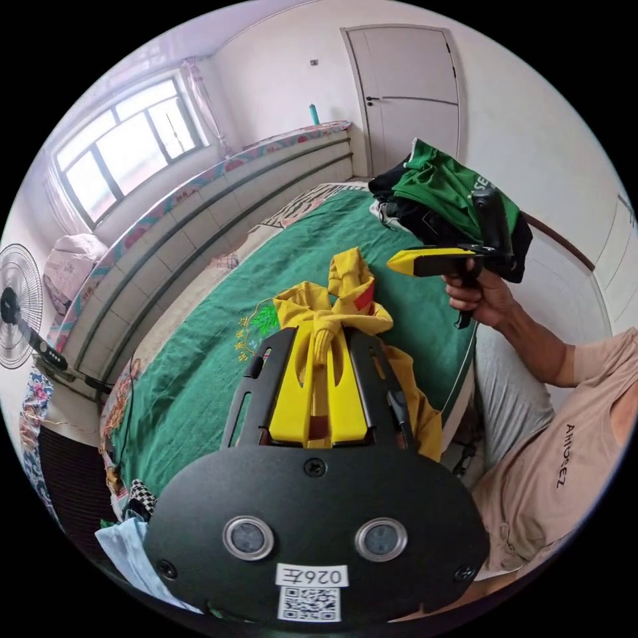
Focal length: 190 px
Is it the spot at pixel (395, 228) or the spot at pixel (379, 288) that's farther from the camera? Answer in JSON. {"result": "spot at pixel (395, 228)"}
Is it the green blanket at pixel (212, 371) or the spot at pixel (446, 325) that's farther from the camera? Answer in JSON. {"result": "green blanket at pixel (212, 371)"}
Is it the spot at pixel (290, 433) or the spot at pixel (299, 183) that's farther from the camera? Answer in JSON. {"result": "spot at pixel (299, 183)"}
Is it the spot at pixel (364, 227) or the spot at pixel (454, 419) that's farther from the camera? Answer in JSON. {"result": "spot at pixel (364, 227)"}
